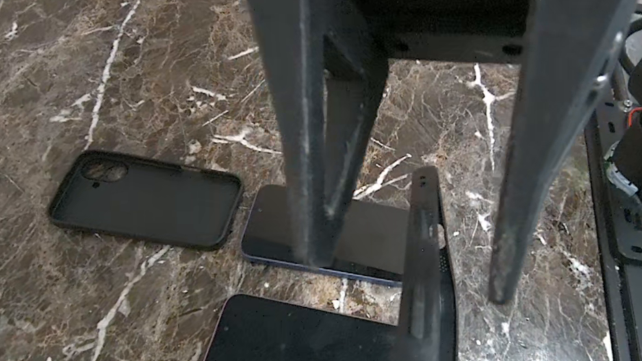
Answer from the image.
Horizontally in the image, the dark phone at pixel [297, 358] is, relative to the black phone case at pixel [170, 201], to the right.
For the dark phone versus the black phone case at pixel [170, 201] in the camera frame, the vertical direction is down.
